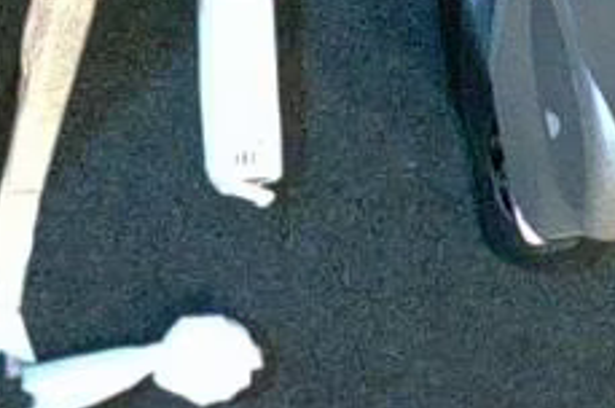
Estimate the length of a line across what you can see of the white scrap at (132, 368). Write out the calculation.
Real size ≈ 14.4 cm
Opposite edges: (23, 381), (261, 354)
Size in the image = √((261 - 23)² + (381 - 354)²) = 240 px
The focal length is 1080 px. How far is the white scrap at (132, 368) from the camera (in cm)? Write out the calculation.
Distance from the camera = focal length · real size / size in the image = 1080 · 14.4 / 240 = 64.8 cm
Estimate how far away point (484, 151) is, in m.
0.591
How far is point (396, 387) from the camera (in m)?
0.649
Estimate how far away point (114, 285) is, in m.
0.632
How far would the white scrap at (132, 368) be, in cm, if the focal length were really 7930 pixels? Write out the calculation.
Distance from the camera = focal length · real size / size in the image = 7930 · 14.4 / 240 = 475.8 cm
